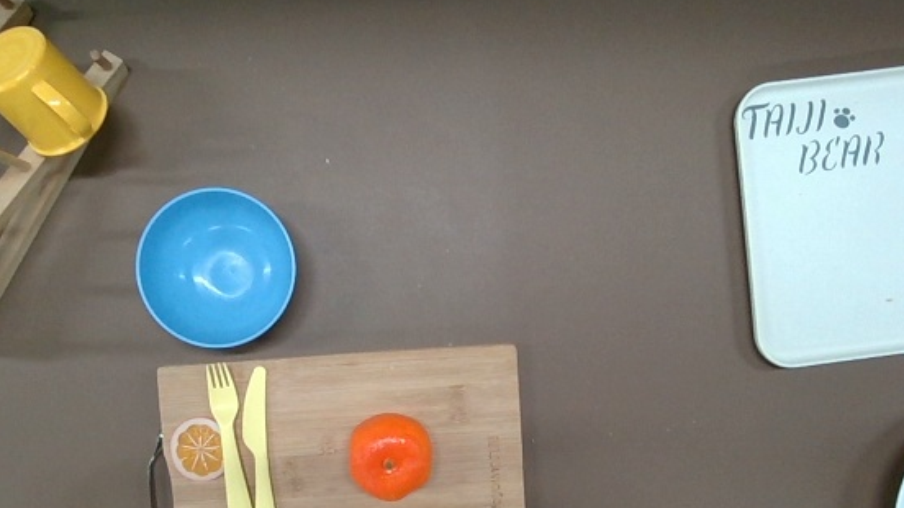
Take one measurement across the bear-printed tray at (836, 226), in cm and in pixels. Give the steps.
Actual span ≈ 27.0 cm
Edges: (821, 75), (848, 360)
Apparent span = √((848 - 821)² + (360 - 75)²) = 286 px
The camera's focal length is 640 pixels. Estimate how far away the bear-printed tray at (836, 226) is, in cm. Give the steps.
Depth = focal length · actual span / apparent span = 640 · 27.0 / 286 = 60.4 cm
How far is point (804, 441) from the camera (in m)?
0.606
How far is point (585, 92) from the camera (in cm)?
58.8
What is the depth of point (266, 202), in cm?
58.6
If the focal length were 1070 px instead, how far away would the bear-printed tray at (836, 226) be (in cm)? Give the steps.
Depth = focal length · actual span / apparent span = 1070 · 27.0 / 286 = 101.0 cm
